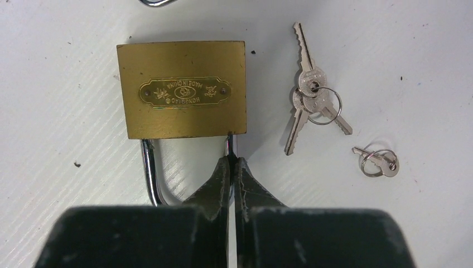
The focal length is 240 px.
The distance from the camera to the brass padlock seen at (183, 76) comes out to 12.1 centimeters.
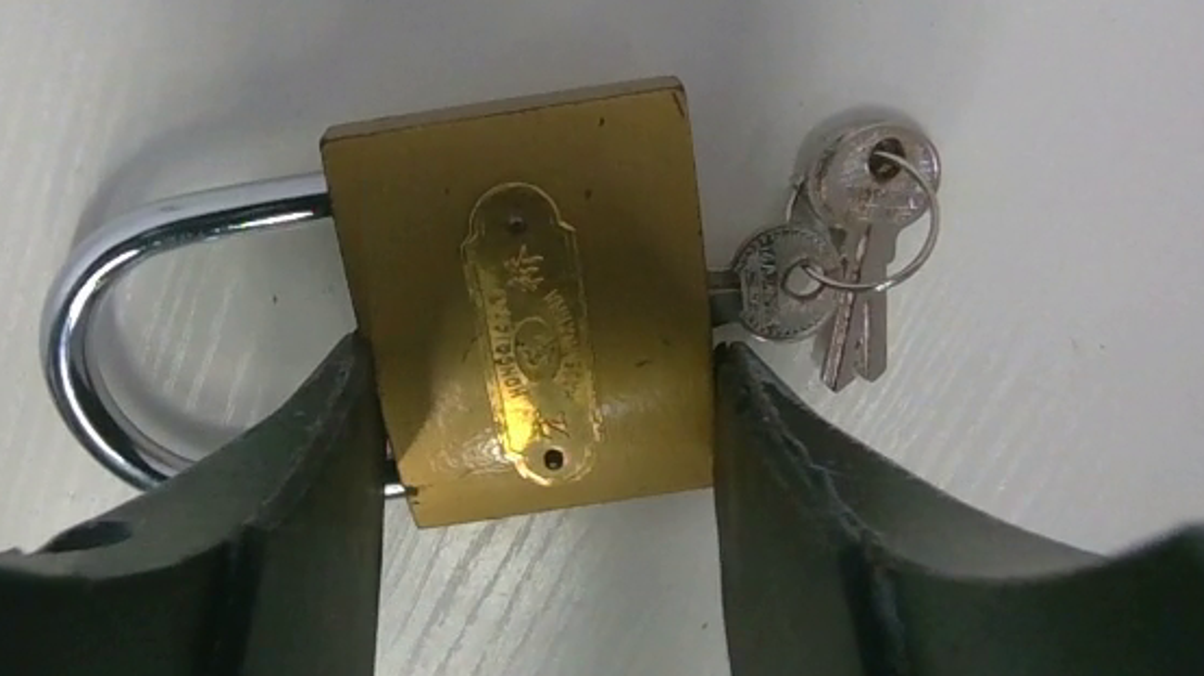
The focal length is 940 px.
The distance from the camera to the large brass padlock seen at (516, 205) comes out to 12.6 centimeters.
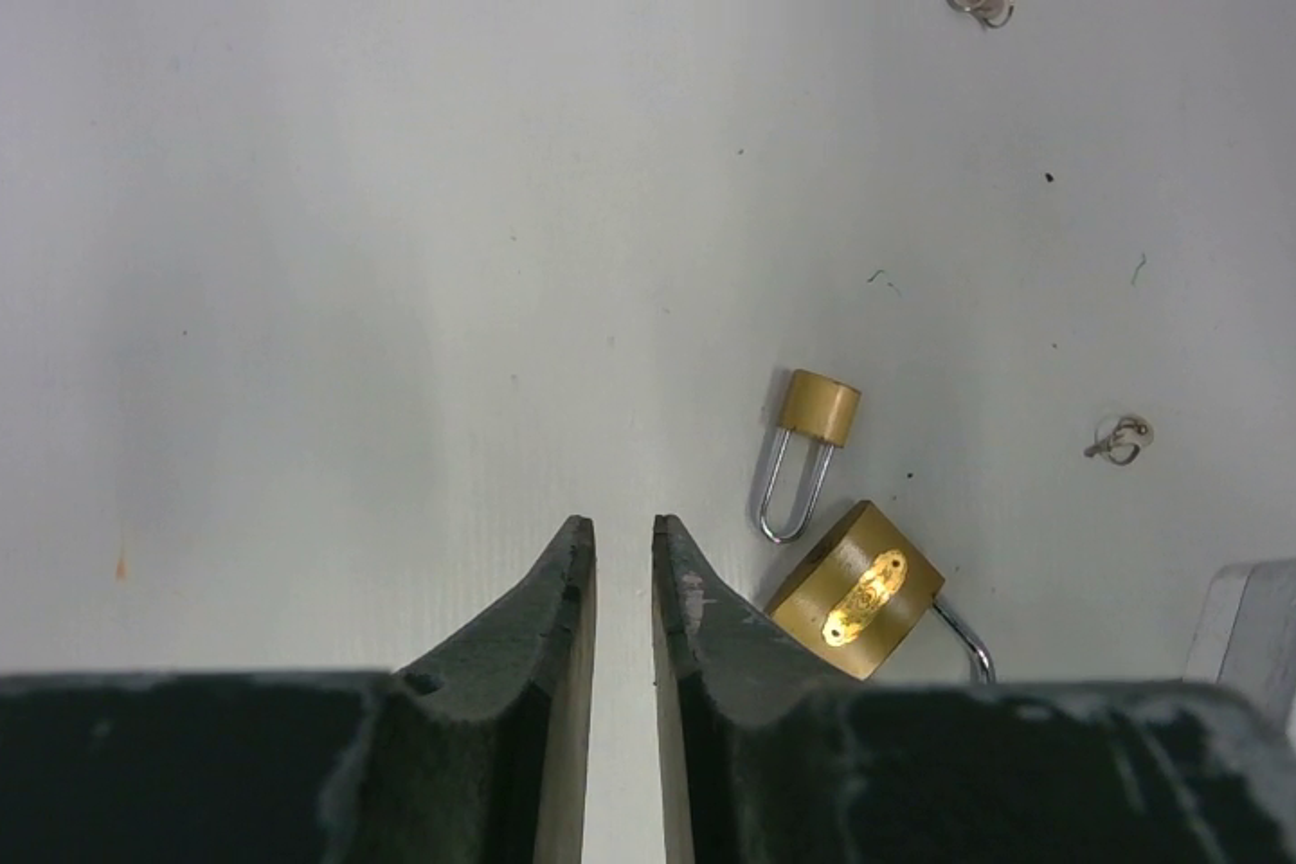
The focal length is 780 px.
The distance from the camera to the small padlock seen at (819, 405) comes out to 32.8 centimeters.
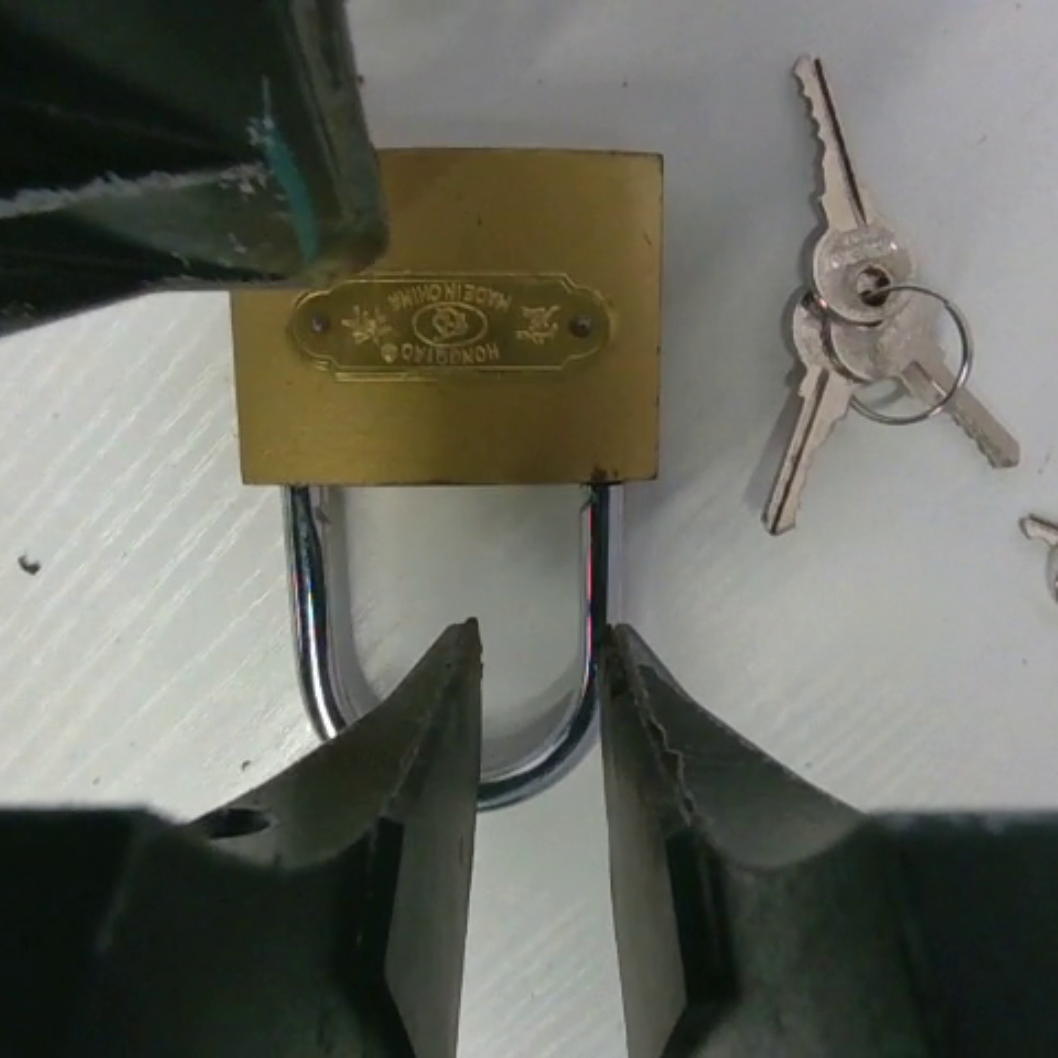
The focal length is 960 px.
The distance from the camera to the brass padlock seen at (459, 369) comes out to 14.3 centimeters.
